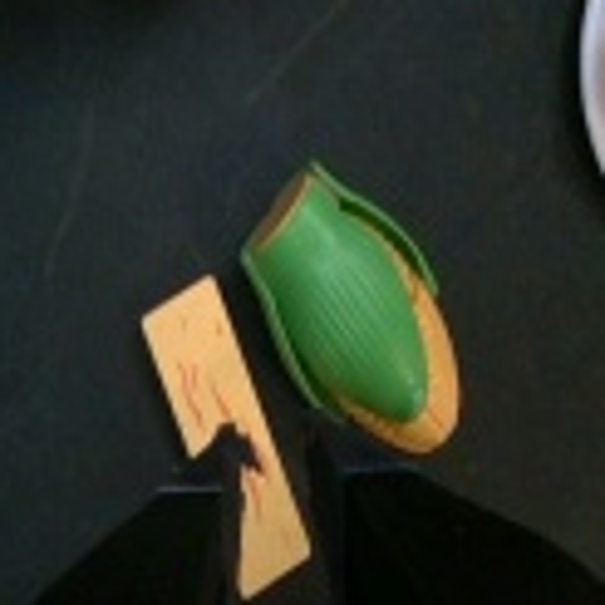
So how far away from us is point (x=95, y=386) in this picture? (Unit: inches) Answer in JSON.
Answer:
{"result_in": 10.4}
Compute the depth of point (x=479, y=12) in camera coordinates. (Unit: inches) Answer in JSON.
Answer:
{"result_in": 11.9}
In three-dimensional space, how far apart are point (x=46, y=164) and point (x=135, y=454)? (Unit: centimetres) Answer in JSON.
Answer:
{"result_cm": 8.2}
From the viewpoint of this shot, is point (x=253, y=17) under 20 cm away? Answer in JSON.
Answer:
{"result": false}
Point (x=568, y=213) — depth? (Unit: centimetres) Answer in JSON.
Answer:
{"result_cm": 30.2}
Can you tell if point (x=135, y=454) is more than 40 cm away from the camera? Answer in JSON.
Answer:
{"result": false}
